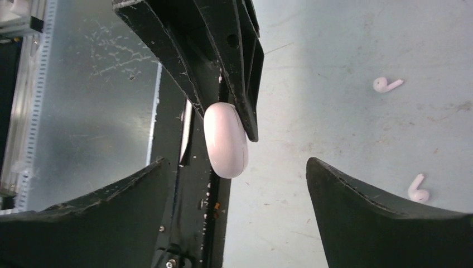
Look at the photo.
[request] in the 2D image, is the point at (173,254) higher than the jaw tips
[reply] no
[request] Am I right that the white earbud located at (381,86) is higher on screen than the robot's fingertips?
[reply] yes
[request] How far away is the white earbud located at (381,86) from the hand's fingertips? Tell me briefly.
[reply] approx 22.5 centimetres
